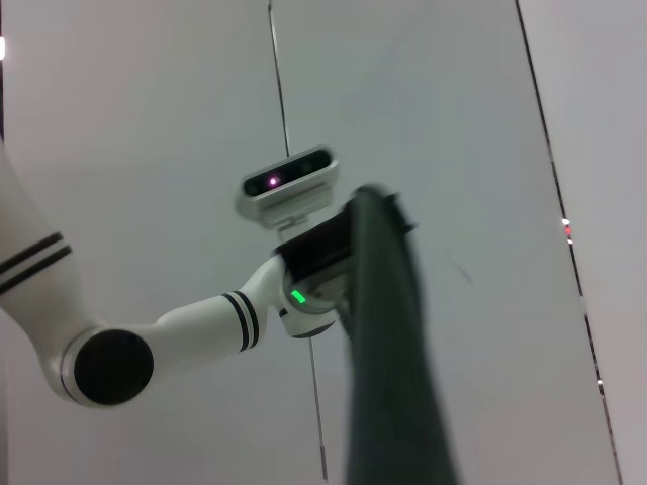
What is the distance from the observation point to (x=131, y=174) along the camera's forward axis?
852 millimetres

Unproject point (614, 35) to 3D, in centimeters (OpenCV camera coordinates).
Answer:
(35.7, -26.3, 77.7)

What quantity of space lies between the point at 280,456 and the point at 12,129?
574 millimetres

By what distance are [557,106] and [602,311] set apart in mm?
298

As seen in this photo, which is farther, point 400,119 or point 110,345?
point 400,119

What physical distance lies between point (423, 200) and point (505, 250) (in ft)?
0.452

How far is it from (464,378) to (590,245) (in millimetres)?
255

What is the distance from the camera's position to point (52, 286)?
46.5 centimetres

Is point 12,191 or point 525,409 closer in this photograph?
point 12,191

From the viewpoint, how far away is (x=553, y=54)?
2.910 feet

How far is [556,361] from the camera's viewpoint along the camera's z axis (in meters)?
0.856

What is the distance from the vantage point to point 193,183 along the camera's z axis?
0.857 metres

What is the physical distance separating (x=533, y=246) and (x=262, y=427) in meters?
0.456

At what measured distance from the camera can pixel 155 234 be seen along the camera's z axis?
0.838m

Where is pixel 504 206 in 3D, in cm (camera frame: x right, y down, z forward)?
(25.4, -5.5, 89.2)

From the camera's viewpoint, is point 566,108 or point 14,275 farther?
point 566,108

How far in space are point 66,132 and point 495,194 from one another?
614mm

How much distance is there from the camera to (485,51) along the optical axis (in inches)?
36.84

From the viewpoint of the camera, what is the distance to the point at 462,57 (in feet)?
3.052

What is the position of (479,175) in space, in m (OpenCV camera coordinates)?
(0.219, -0.101, 0.898)

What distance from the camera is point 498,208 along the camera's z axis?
890mm
